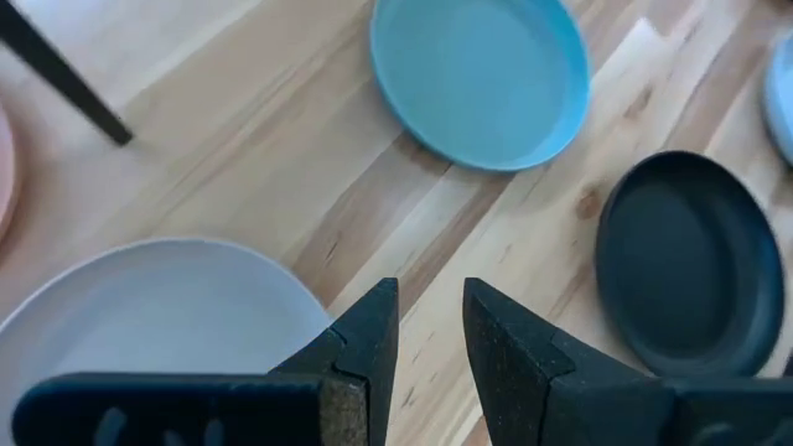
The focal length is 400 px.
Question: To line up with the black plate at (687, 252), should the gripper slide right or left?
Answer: right

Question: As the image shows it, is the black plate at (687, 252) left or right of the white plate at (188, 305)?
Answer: right

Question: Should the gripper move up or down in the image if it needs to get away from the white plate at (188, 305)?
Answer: up

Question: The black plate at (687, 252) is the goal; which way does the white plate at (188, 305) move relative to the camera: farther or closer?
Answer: farther

